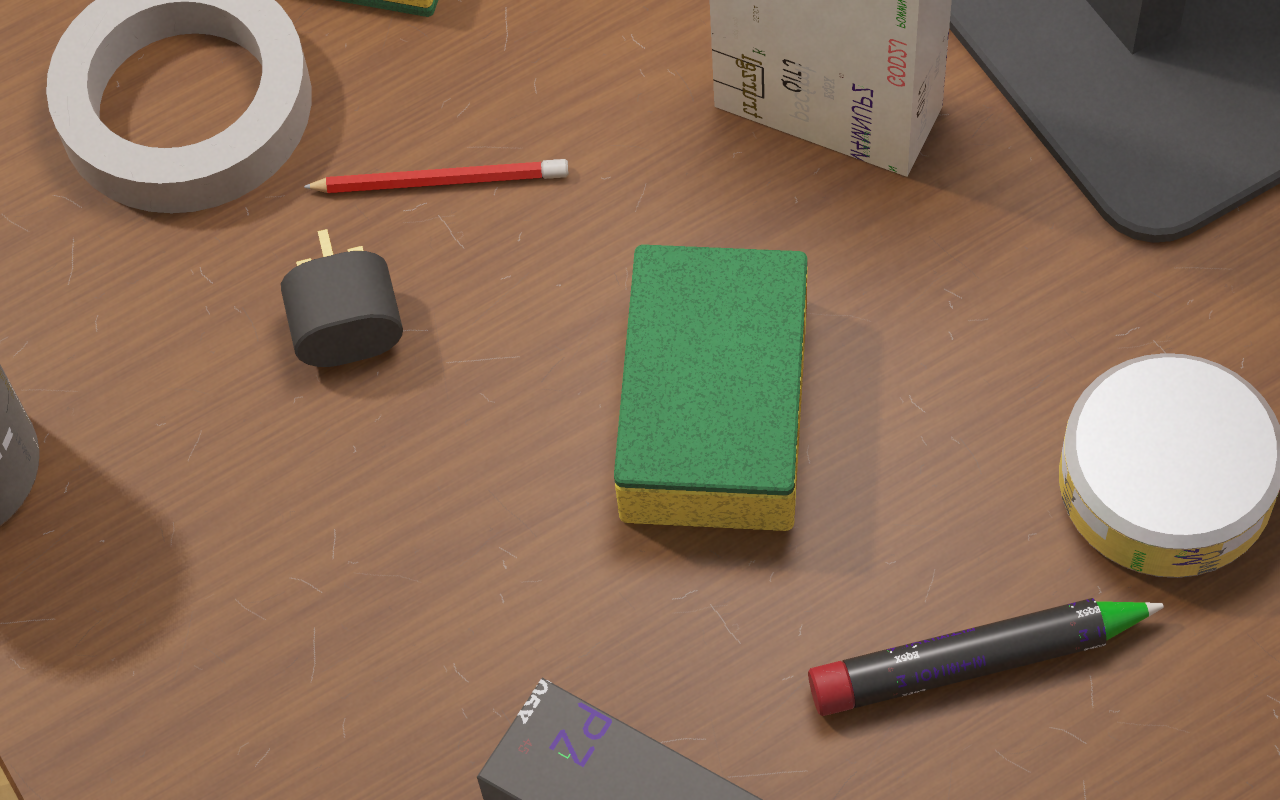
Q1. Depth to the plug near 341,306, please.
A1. It's about 111.4 centimeters away.

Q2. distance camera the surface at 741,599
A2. About 108.2 centimeters from the camera.

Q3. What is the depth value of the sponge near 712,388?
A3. 108.2 centimeters or so.

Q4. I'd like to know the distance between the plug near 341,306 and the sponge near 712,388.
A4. Close to 15.6 centimeters.

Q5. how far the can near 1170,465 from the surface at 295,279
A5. I'd say 35.9 centimeters.

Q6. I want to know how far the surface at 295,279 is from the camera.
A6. About 112.4 centimeters from the camera.

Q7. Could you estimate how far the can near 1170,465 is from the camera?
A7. Maybe 106.2 centimeters.

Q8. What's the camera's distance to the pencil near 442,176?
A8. About 117.2 centimeters.

